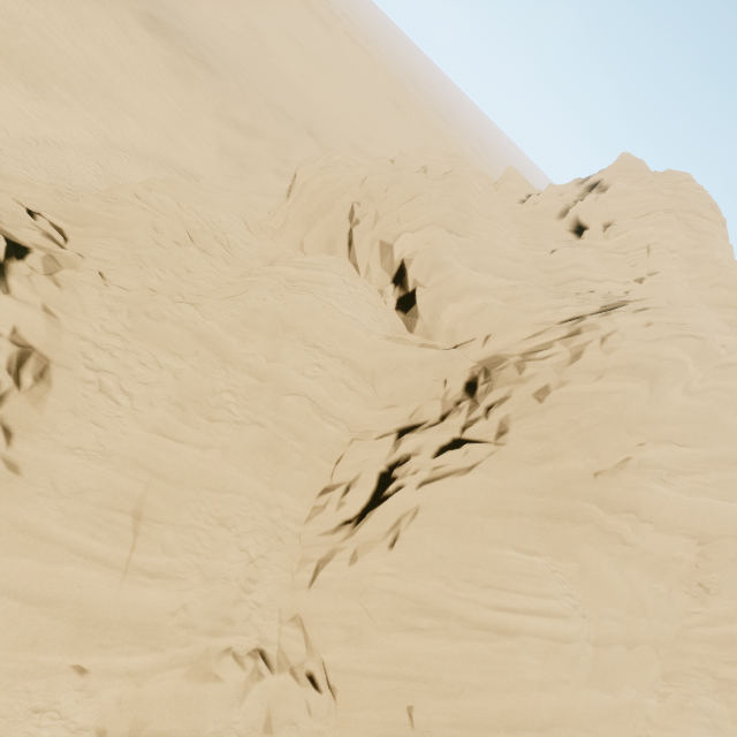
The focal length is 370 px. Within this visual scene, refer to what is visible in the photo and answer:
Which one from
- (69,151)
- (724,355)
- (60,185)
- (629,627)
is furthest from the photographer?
(69,151)

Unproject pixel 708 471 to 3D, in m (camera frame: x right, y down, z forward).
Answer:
(12.69, 3.84, 13.74)

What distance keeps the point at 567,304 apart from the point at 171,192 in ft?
66.6

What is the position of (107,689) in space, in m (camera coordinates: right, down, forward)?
(-6.04, 7.42, 8.53)

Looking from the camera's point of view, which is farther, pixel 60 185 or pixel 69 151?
pixel 69 151

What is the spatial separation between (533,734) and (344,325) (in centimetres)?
1479

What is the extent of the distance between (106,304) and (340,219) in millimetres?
12744

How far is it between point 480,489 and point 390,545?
340 centimetres

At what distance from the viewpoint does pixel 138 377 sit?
1118cm

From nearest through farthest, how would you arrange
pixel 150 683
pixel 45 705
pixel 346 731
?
pixel 45 705 → pixel 150 683 → pixel 346 731

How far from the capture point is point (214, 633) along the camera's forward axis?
32.5 ft

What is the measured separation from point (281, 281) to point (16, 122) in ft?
92.2

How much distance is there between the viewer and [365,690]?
11.1 m

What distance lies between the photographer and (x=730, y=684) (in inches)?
594

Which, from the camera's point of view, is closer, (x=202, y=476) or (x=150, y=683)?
(x=150, y=683)

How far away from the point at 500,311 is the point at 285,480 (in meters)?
11.0

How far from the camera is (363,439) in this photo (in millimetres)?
15531

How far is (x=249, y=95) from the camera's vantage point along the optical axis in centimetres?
5409

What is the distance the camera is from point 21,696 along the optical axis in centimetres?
765

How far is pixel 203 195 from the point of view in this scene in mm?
22219

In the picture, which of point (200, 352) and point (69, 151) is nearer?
point (200, 352)

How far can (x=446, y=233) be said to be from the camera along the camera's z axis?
1652 cm

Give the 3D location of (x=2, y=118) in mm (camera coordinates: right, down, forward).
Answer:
(-26277, -18001, 26484)
